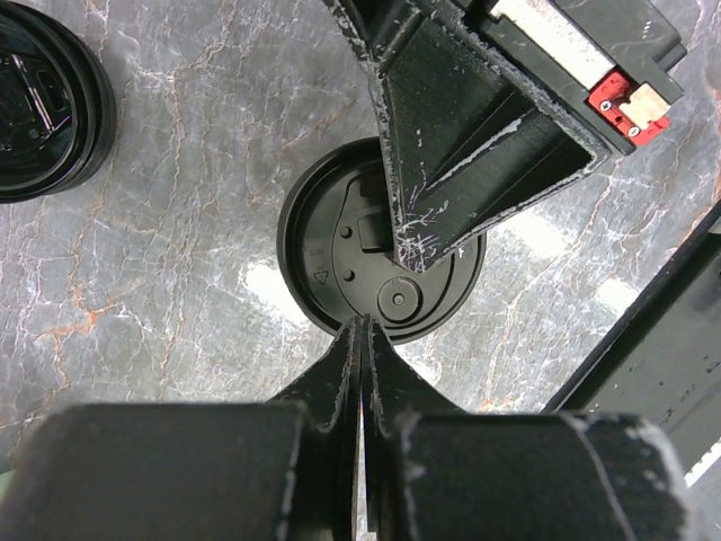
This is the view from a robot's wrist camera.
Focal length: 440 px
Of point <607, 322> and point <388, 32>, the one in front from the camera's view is point <388, 32>.
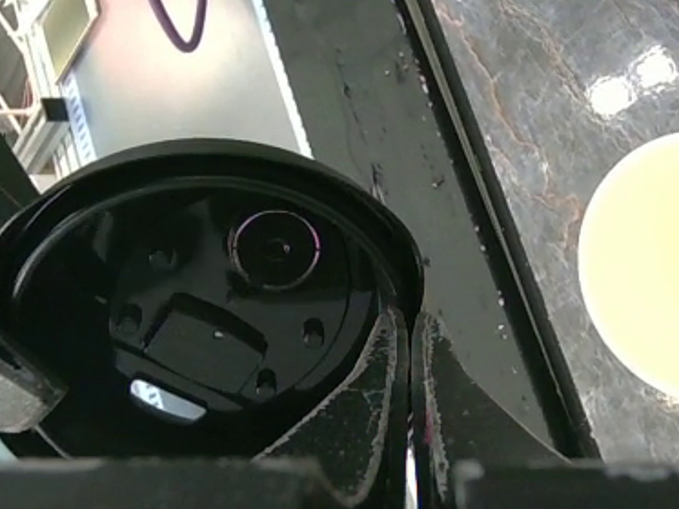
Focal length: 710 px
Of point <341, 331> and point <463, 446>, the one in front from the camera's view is point <463, 446>.
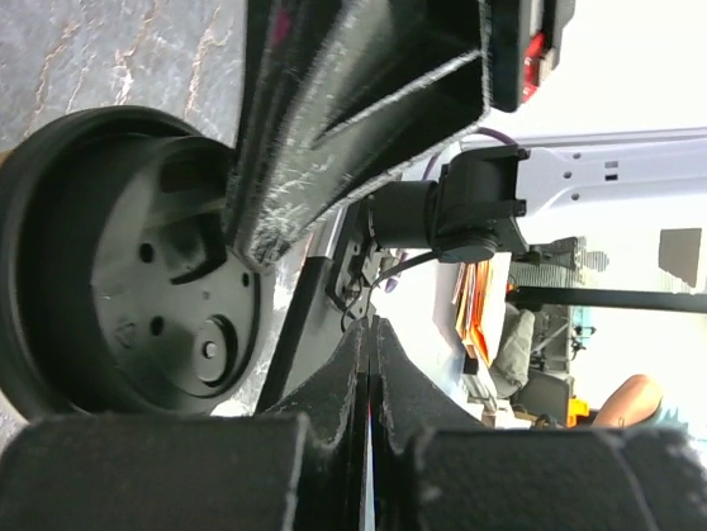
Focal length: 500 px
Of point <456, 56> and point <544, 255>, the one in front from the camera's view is point <456, 56>.
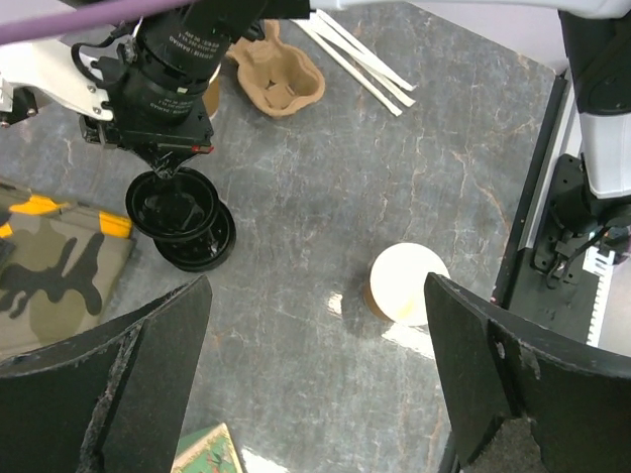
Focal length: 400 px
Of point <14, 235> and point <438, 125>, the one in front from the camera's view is point <14, 235>.
